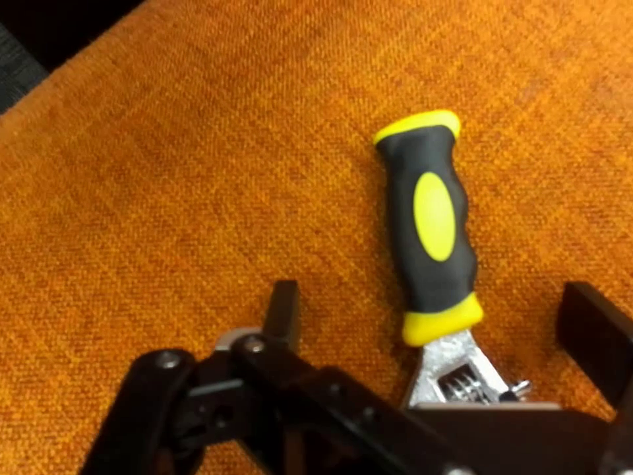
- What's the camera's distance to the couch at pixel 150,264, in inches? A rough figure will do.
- roughly 7 in
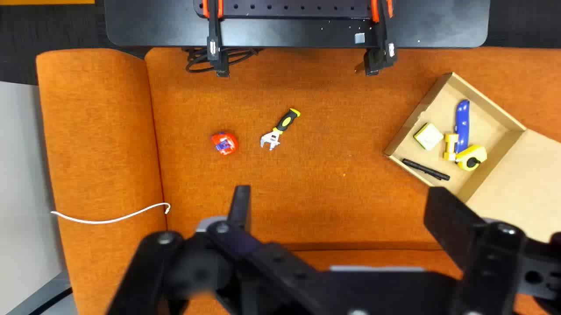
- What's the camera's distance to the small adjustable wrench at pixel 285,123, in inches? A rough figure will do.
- roughly 32 in
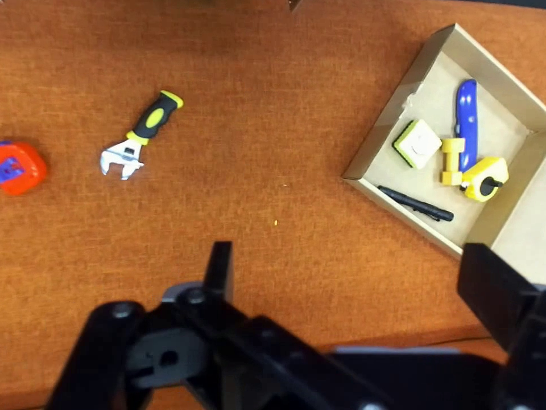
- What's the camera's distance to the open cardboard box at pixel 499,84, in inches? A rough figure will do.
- roughly 24 in
